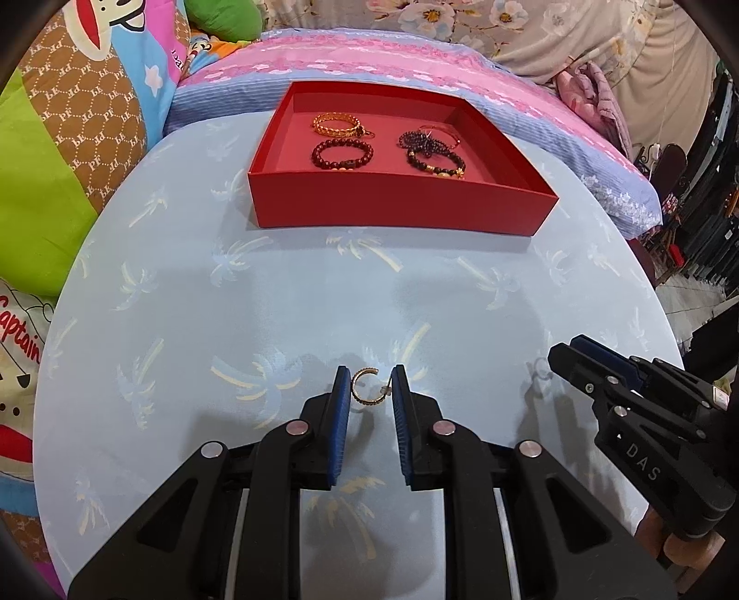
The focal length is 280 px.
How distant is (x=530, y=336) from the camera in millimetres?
174

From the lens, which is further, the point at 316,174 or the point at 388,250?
the point at 388,250

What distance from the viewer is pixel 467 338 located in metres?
0.17

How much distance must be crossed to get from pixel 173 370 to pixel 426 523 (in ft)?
0.53

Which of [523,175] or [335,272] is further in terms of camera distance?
[523,175]

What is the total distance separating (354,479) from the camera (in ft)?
0.39

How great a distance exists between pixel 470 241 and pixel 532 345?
0.10m

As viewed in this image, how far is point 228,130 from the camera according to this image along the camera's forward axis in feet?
0.92

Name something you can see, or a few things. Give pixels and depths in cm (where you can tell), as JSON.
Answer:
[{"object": "worktop", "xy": [277, 300], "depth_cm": 16.6}, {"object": "small gold hoop", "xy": [367, 391]}, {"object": "red tray", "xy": [397, 208], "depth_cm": 19.2}]

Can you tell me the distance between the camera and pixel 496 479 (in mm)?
63

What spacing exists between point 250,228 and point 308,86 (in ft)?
0.78

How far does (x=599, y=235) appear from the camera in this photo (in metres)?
0.27

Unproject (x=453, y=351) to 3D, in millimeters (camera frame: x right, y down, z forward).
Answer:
(50, 30, 162)

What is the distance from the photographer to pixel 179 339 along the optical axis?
14.2cm

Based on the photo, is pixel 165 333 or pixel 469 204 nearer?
pixel 165 333

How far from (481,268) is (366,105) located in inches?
10.98

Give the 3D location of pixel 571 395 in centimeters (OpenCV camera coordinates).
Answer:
(14.1, 6.7, 15.3)

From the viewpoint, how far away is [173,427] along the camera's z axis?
4.55 inches
